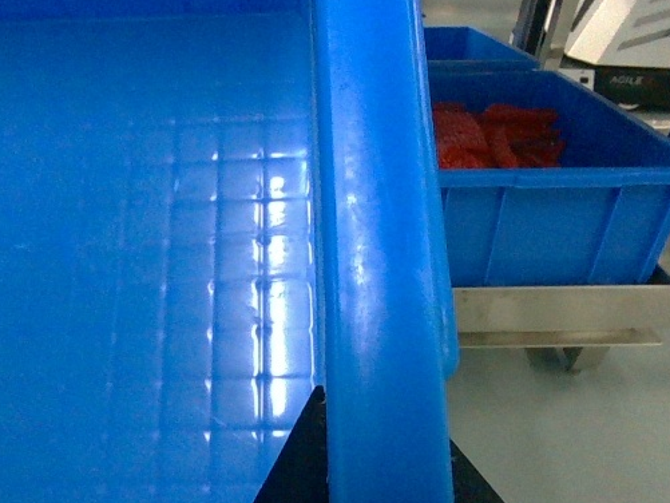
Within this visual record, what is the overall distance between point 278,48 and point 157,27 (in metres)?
0.069

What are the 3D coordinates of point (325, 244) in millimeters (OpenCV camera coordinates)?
(-2, -1, 79)

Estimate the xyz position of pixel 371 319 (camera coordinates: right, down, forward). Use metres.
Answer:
(0.005, 0.009, 0.074)

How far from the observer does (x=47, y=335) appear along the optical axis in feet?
0.754

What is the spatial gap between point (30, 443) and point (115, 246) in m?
0.091

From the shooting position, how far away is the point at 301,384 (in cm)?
22.0

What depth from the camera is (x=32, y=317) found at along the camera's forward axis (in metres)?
0.233

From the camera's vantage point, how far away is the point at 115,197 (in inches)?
9.96

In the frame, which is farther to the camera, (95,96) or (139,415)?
(95,96)

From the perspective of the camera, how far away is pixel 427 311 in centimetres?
7.5

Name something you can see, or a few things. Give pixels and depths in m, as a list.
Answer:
- steel rail [567, 307]: 0.733 m

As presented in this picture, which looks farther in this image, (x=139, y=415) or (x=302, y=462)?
(x=139, y=415)

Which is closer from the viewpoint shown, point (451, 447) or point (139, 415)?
point (451, 447)

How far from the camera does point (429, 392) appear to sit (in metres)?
0.071

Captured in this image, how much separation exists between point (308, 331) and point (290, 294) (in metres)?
0.018

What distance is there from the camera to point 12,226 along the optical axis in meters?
0.247

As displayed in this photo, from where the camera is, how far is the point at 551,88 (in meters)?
1.071

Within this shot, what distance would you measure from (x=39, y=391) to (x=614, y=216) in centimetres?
67.6
